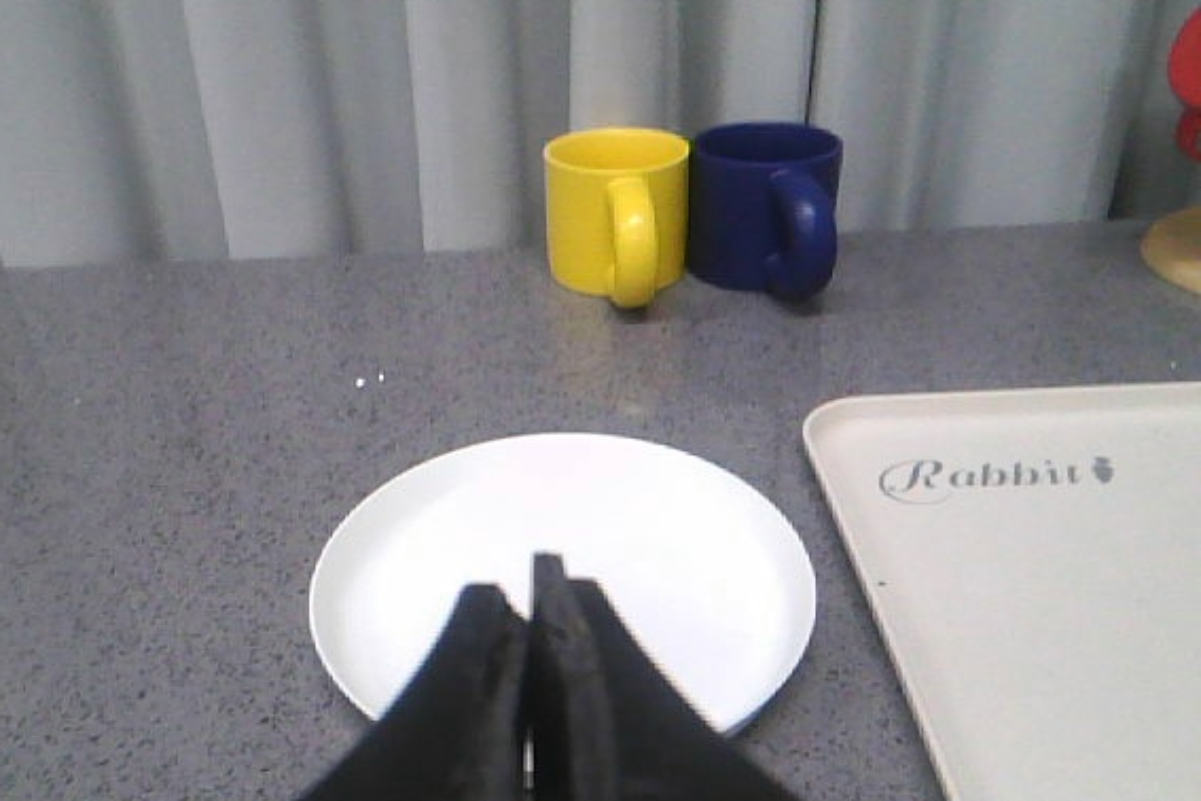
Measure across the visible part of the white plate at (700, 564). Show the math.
Physical span ≈ 18.7 cm
Opposite edges: (317, 568), (815, 589)
Apparent span = √((815 − 317)² + (589 − 568)²) = 498 px
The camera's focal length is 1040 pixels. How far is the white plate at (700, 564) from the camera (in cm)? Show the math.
Depth = focal length × physical span / apparent span = 1040 × 18.7 / 498 = 39.1 cm
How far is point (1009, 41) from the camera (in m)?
0.640
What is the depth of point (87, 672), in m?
0.387
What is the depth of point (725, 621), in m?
0.387
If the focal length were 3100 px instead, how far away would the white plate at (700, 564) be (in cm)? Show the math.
Depth = focal length × physical span / apparent span = 3100 × 18.7 / 498 = 116.4 cm
